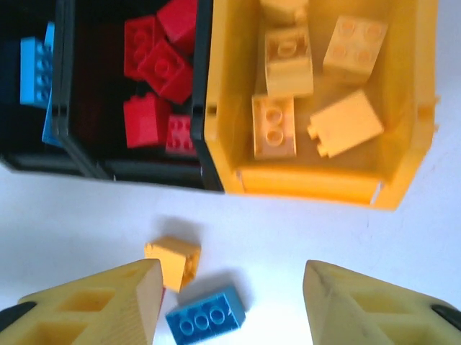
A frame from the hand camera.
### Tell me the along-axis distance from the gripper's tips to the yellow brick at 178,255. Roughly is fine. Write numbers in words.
Eleven centimetres

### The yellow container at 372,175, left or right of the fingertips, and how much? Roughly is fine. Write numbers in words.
Right by nine centimetres

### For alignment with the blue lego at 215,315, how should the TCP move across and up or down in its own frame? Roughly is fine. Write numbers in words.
Left by one centimetre and down by fourteen centimetres

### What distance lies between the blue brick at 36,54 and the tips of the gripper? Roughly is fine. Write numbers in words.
Thirty-one centimetres

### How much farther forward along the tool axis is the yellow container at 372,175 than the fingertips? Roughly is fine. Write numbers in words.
Nine centimetres

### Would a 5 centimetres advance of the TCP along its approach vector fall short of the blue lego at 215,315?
Yes

